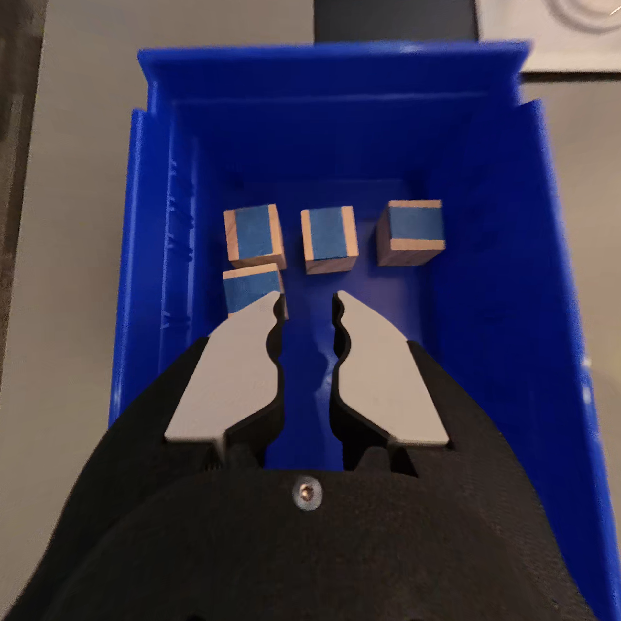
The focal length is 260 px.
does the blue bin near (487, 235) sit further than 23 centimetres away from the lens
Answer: No
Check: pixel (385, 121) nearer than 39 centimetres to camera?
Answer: Yes
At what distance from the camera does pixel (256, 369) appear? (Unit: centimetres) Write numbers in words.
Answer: Eight centimetres
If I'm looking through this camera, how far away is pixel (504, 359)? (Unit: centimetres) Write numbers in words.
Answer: Fifteen centimetres
